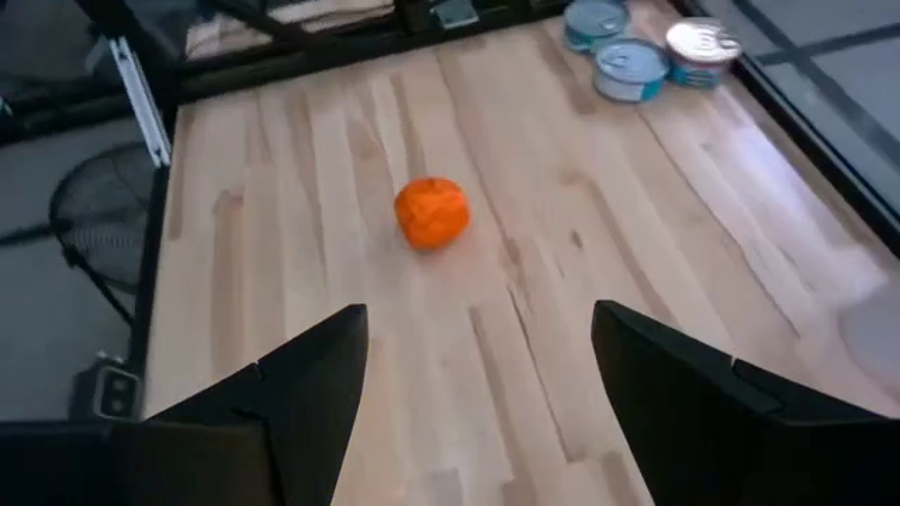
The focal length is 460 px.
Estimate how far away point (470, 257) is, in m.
0.475
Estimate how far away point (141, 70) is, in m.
0.581
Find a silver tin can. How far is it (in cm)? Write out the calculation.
Location: (585, 21)
Edge pixels: (566, 26), (625, 26)
Apparent size = 625 - 566 = 59 px
Actual size ≈ 7.6 cm
Distance from the camera = focal length × actual size / apparent size = 460 × 7.6 / 59 = 59.3 cm
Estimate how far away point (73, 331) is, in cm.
47.9
